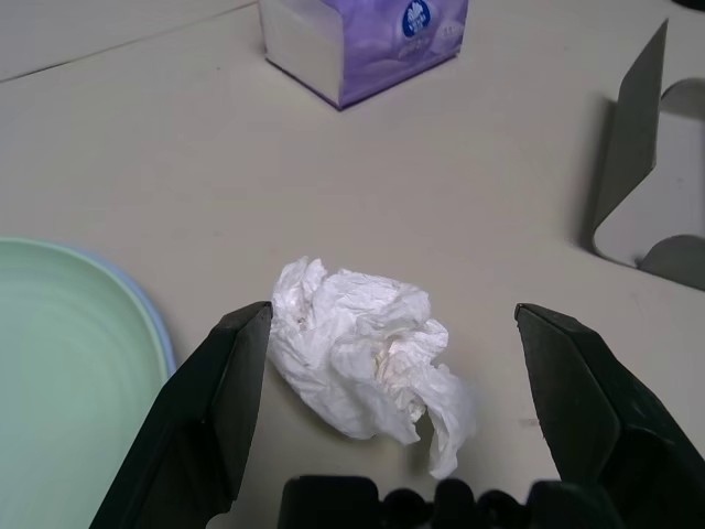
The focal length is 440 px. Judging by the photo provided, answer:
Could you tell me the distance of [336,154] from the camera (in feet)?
0.849

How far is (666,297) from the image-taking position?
200 mm

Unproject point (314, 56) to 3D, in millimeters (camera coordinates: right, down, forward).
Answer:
(-25, -137, 275)

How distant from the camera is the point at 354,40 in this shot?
251mm

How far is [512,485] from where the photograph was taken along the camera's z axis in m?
0.152

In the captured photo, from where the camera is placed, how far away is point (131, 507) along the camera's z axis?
2.39 inches

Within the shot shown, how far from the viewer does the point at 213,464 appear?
0.264ft

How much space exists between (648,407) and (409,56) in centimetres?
27.2

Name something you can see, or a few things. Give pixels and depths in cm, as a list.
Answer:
- crumpled white tissue wad (370, 359): 14.5 cm

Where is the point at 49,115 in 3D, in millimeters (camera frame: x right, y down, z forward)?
(-199, -101, 279)

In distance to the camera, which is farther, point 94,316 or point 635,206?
point 635,206

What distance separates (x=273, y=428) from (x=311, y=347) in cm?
3.7

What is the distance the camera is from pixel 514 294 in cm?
20.0

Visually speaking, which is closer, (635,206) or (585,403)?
(585,403)

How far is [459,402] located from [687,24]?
0.421m

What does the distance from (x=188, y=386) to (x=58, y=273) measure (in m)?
0.129

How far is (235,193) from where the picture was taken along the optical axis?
238mm

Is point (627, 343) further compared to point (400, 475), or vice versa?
point (627, 343)
